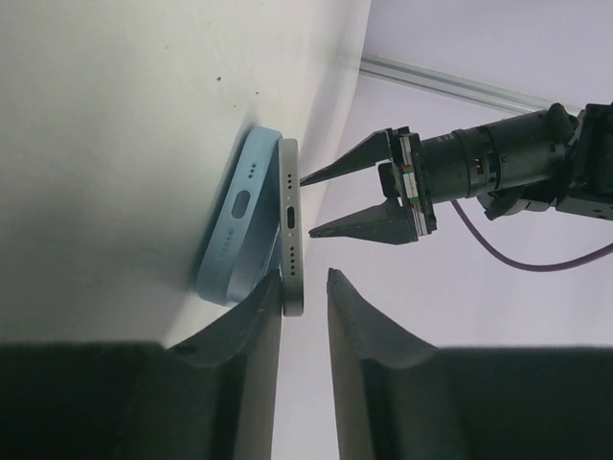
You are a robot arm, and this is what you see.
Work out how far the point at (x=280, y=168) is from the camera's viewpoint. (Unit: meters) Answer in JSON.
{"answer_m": 0.144}
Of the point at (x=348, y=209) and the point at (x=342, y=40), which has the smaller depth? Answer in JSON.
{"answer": "point at (x=342, y=40)"}
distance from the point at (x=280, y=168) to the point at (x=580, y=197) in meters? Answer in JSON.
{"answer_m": 0.258}
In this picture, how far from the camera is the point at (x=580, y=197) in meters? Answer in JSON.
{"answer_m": 0.279}
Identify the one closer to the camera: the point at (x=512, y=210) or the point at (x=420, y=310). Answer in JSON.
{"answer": "point at (x=512, y=210)"}
